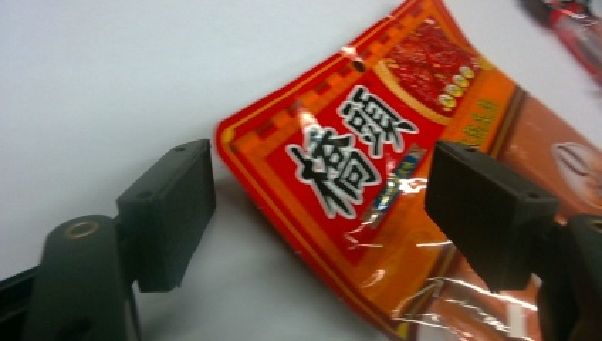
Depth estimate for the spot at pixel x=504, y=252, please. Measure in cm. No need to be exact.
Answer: About 7 centimeters.
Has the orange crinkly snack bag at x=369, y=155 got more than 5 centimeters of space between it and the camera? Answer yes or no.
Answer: Yes.
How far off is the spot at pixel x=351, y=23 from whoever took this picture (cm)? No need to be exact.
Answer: About 18 centimeters.
